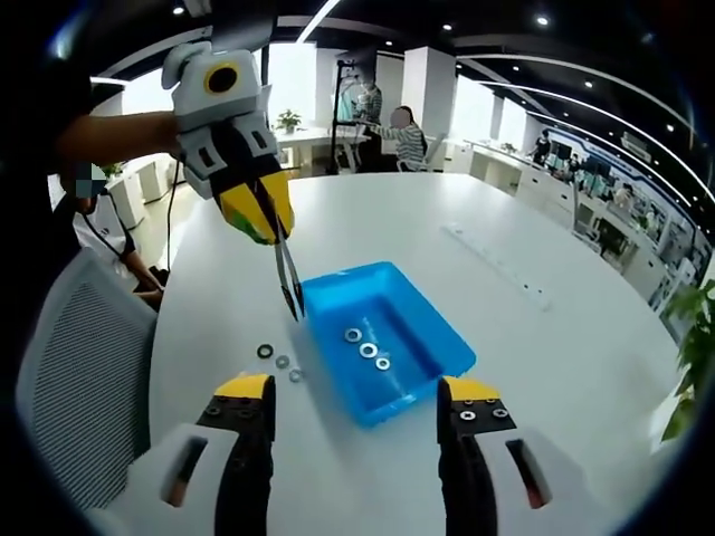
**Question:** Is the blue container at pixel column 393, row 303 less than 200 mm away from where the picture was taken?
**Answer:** No.

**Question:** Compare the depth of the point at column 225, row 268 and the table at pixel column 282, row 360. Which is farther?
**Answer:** The point at column 225, row 268 is further away.

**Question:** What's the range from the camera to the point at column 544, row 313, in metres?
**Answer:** 0.301 m from the camera.

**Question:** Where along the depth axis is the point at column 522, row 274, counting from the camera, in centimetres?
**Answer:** Approximately 38.4 cm.

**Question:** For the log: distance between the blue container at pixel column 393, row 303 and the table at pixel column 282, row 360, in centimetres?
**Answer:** Estimated: 15.2 cm.

